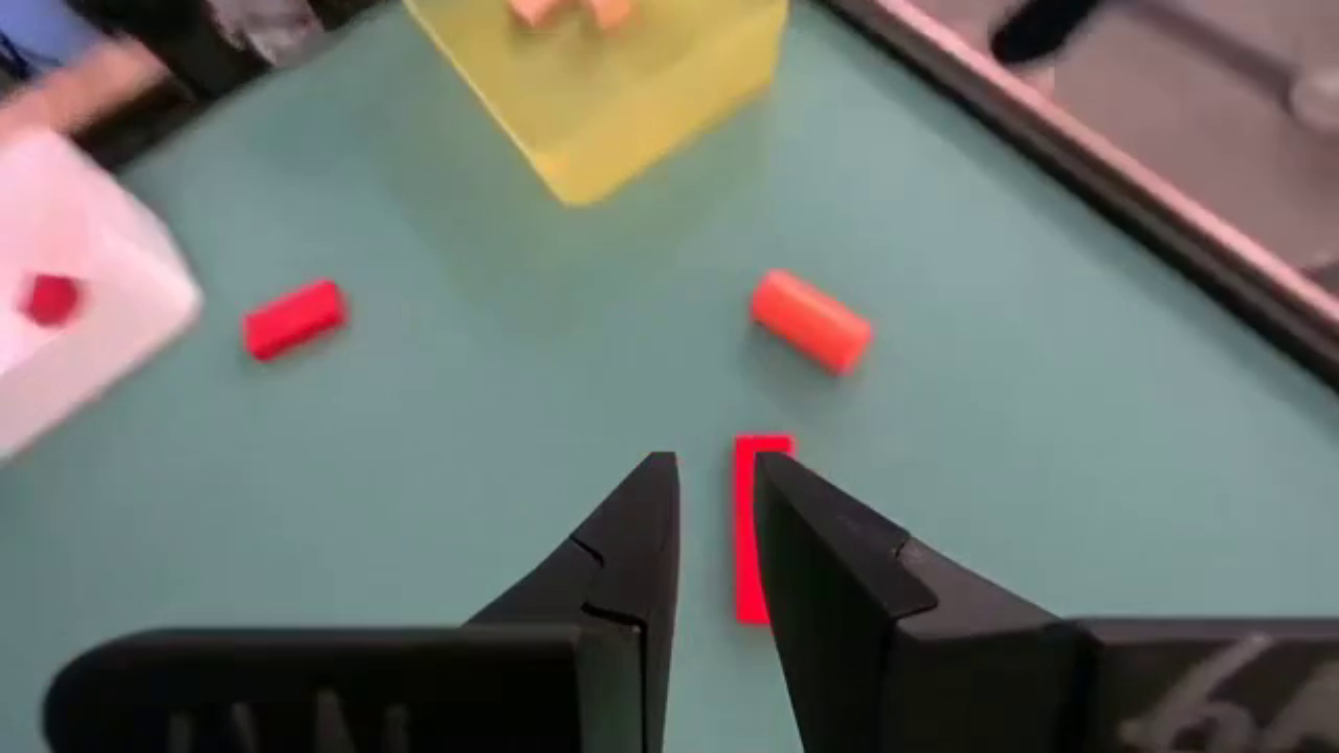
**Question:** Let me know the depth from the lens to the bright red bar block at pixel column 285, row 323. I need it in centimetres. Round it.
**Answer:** 43 centimetres, roughly.

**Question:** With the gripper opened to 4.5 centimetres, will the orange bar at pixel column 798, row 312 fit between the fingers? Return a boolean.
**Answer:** true

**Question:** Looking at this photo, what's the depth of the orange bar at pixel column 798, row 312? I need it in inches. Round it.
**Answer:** I'd estimate 14 inches.

